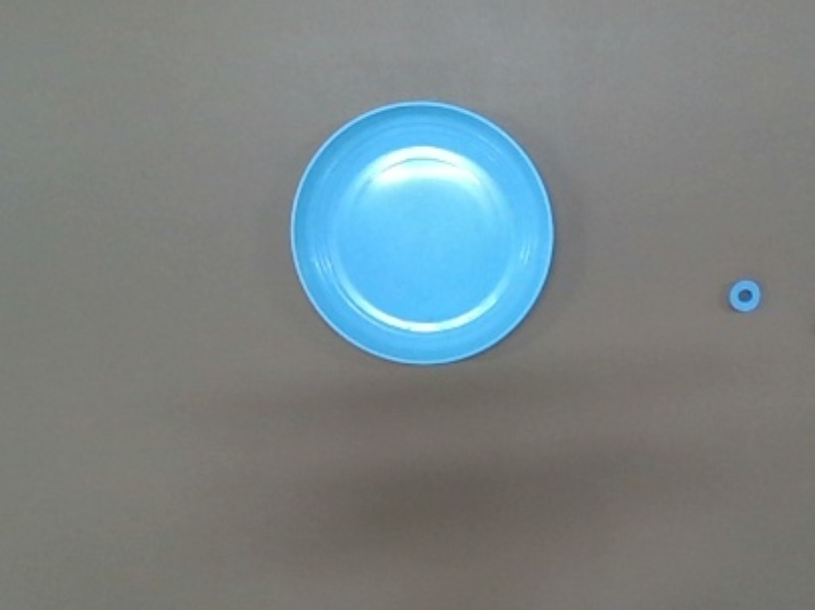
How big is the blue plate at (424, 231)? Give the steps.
True size ≈ 19.7 cm
Edges: (422, 103), (422, 364)
Apparent size = 364 − 103 = 261 px
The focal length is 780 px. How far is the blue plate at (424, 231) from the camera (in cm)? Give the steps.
Distance = focal length × true size ÷ apparent size = 780 × 19.7 ÷ 261 = 58.9 cm
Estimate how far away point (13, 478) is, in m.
0.64
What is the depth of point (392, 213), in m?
0.60
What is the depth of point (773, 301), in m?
0.62
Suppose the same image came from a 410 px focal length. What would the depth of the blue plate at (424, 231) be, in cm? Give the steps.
Distance = focal length × true size ÷ apparent size = 410 × 19.7 ÷ 261 = 30.9 cm
